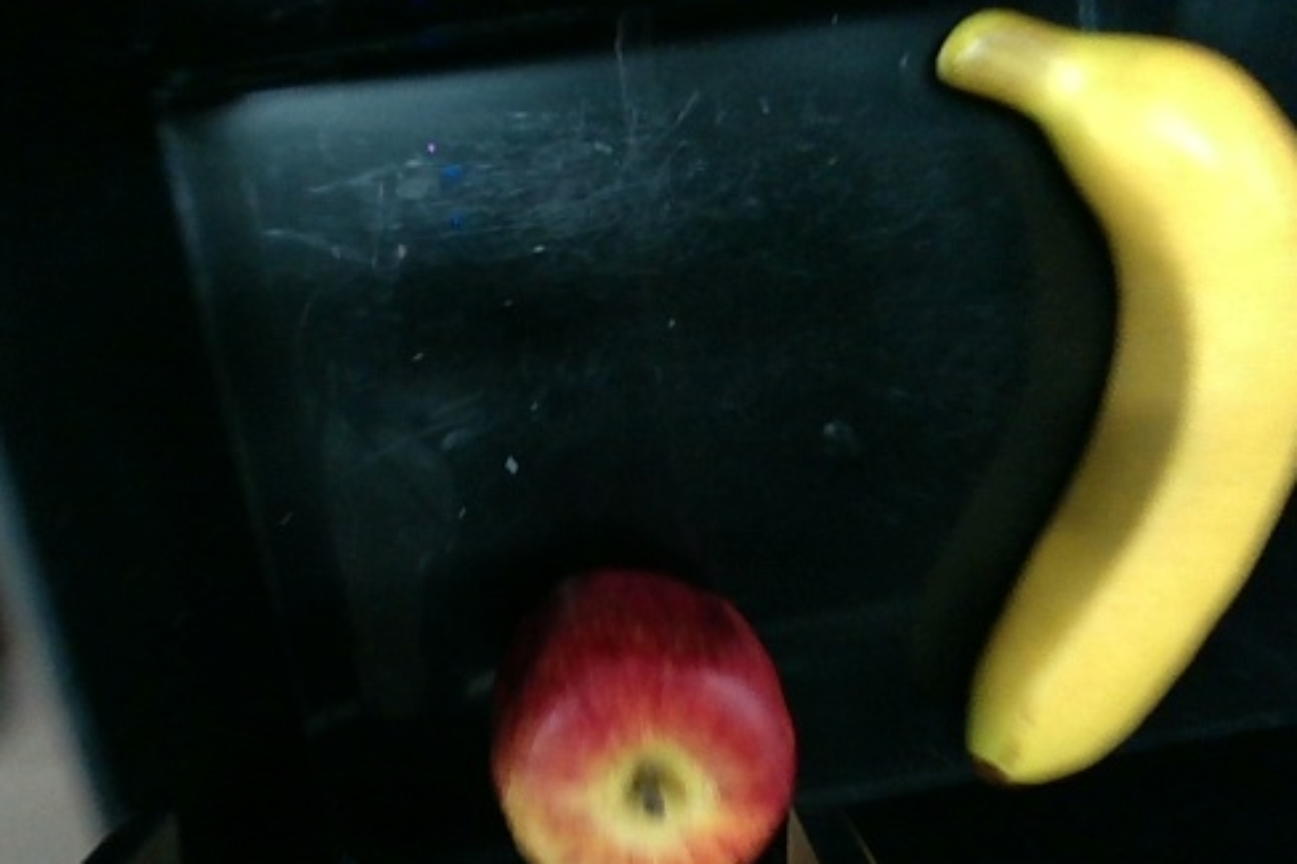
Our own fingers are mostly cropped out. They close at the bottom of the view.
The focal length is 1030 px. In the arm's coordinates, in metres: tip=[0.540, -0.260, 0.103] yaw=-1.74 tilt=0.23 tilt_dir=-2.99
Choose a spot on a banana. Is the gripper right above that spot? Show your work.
Banana: at (1194, 171)
Where the gripper would land: (484, 558)
Offset right in the picture ≈ 0.156 m
Offset up in the picture ≈ 0.096 m
Picture right, in the arm's axes = (cos(yaw), sin(yaw)) = (cos(-1.74), sin(-1.74)) = (-0.168, -0.986)
Picture up, in the arm's axes = (-sin(yaw), cos(yaw)) = (0.986, -0.168)
Move = offset right × picture right + offset up × picture up = 0.156 × (-0.168, -0.986) + 0.096 × (0.986, -0.168) = (0.068, -0.170) m
Goal = tip + move = (0.540, -0.260) + (0.068, -0.170) = (0.608, -0.430) m
Length of the move = √(0.068² + (-0.170)²) = 0.183 m
Lined up (within 0.02 m)? 0.183 ≥ 0.02, so no
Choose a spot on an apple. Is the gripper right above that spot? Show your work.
Apple: at (644, 735)
Where the gripper would land: (484, 558)
Offset right in the picture ≈ 0.032 m
Offset up in the picture ≈ -0.014 m
Picture right, in the arm's axes = (cos(yaw), sin(yaw)) = (cos(-1.74), sin(-1.74)) = (-0.168, -0.986)
Picture up, in the arm's axes = (-sin(yaw), cos(yaw)) = (0.986, -0.168)
Move = offset right × picture right + offset up × picture up = 0.032 × (-0.168, -0.986) + (-0.014) × (0.986, -0.168) = (-0.019, -0.029) m
Goal = tip + move = (0.540, -0.260) + (-0.019, -0.029) = (0.521, -0.289) m
Length of the move = √((-0.019)² + (-0.029)²) = 0.035 m
Lined up (within 0.02 m)? 0.035 ≥ 0.02, so no
